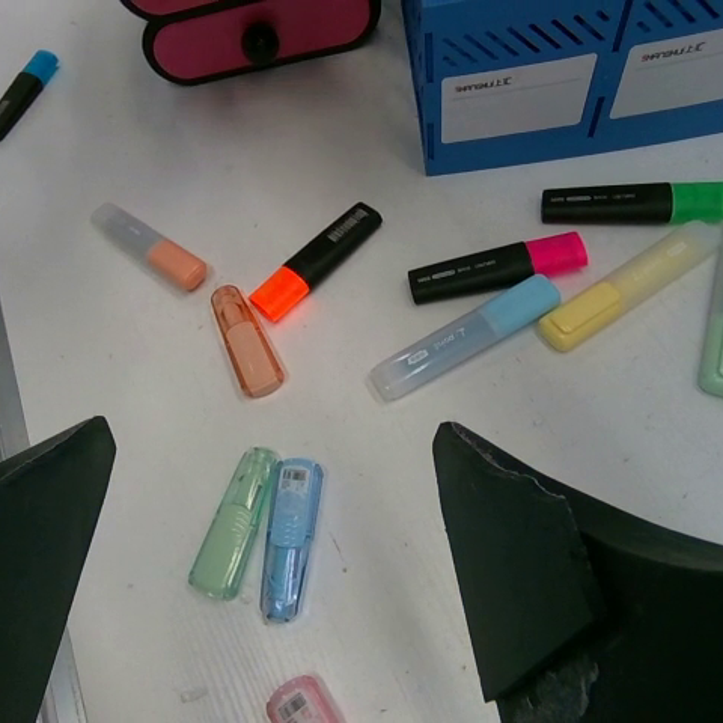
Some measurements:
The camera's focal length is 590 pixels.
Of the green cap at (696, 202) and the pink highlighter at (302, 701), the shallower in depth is the pink highlighter.
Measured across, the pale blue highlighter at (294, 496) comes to 2.4 centimetres.
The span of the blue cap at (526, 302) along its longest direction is 4.3 centimetres.
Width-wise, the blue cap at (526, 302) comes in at 2.4 centimetres.
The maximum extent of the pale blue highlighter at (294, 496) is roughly 8.6 centimetres.
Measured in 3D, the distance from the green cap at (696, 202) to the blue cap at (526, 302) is 12.2 centimetres.
